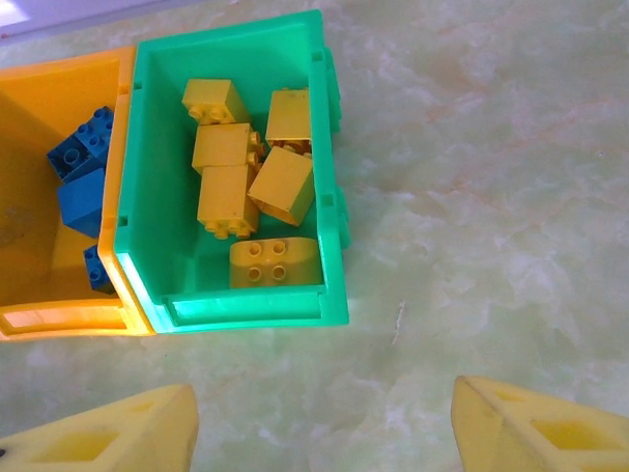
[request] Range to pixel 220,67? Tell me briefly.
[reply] About 267mm.
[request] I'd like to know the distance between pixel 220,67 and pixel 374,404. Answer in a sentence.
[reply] They're about 236mm apart.
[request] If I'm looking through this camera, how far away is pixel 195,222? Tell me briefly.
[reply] 292mm.
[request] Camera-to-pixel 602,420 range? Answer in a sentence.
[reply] Pixel 602,420 sits about 67mm away.
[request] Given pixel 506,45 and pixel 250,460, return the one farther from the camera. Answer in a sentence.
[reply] Pixel 506,45 is the farther one.
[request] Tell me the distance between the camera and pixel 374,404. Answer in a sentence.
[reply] Its depth is about 242mm.
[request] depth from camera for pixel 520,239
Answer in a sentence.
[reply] The camera is 255mm from pixel 520,239.
